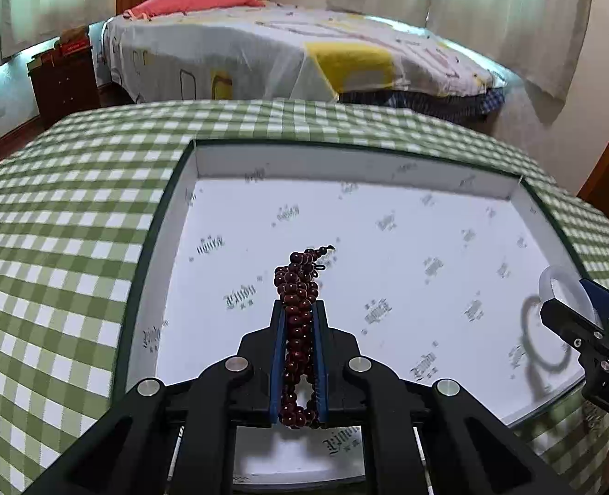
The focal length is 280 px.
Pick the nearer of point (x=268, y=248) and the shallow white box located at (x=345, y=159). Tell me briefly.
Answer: Point (x=268, y=248) is closer to the camera.
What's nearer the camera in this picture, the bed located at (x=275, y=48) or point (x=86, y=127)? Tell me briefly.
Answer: I'd say point (x=86, y=127).
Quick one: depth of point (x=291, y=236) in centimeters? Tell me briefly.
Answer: It's about 18.5 centimeters away.
